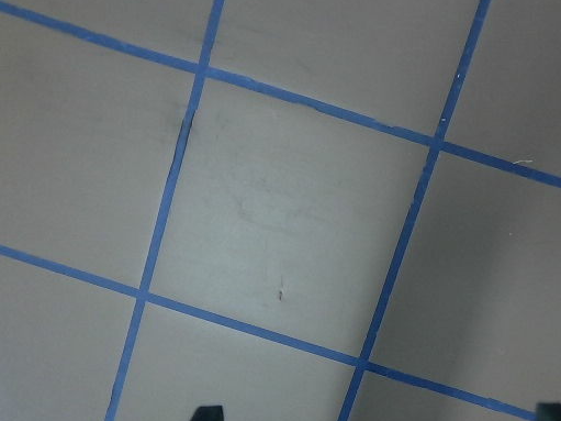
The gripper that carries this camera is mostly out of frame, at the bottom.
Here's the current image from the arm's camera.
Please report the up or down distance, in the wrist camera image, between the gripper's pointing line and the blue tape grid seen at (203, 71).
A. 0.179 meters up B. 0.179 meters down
A

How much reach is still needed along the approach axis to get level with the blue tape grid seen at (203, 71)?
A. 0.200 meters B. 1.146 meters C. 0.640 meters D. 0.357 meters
D

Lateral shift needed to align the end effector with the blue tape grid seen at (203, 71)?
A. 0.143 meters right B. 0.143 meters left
B

